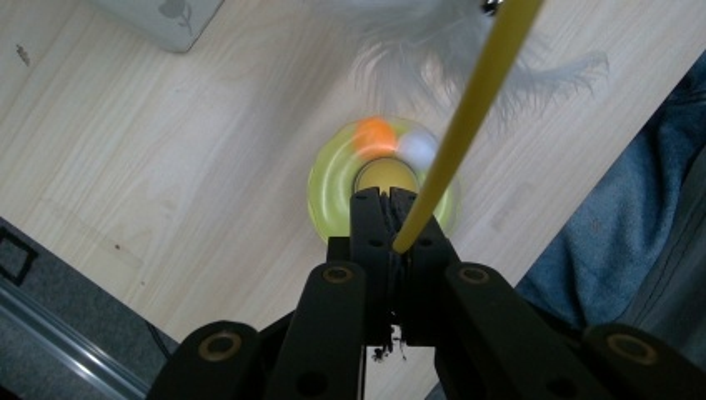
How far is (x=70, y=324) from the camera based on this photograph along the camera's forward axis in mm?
961

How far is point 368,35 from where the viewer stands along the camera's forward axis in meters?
0.24

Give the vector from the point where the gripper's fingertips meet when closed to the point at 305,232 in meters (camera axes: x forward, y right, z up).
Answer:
(0.145, -0.043, -0.015)

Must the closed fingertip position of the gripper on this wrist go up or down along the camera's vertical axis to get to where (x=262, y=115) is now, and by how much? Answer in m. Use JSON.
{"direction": "up", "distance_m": 0.066}

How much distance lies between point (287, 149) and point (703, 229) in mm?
301

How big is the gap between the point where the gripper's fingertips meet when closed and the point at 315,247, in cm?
15.2

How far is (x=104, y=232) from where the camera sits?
267 millimetres

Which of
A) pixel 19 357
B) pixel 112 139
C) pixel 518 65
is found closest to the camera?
pixel 518 65

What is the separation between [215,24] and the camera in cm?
24.8

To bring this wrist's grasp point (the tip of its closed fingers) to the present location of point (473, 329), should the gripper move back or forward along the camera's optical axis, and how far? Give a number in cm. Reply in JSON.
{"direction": "back", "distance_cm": 5.3}

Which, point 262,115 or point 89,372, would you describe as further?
point 89,372

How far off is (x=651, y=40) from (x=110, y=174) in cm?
38.3

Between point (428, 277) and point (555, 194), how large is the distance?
0.671ft

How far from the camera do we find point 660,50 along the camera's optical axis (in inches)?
9.26

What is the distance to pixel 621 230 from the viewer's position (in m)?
0.27

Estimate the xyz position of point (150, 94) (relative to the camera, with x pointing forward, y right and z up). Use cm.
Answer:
(25.5, -14.4, 7.5)

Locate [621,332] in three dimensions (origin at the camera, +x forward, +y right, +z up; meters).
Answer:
(0.059, 0.044, -0.022)

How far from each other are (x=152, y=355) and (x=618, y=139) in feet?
3.68

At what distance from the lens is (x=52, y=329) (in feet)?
3.16

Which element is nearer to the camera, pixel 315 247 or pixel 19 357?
pixel 315 247

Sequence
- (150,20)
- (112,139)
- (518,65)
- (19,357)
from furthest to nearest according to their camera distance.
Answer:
(19,357)
(112,139)
(518,65)
(150,20)

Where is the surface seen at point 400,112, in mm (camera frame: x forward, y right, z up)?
(247, 32, 60)

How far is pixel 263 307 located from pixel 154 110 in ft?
0.53

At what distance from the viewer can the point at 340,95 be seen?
9.77 inches

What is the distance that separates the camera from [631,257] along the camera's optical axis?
268mm

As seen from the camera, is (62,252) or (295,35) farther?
(62,252)

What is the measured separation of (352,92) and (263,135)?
2.70 inches
